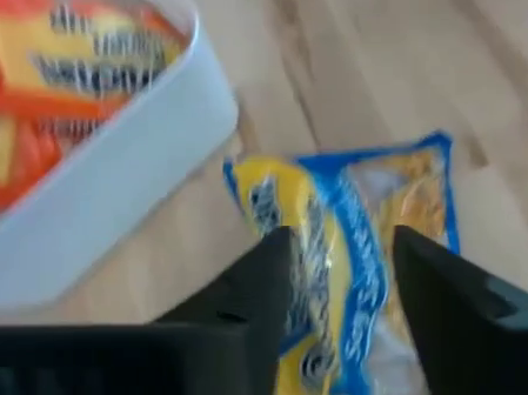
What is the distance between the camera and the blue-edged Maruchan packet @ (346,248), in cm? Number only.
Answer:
17.9
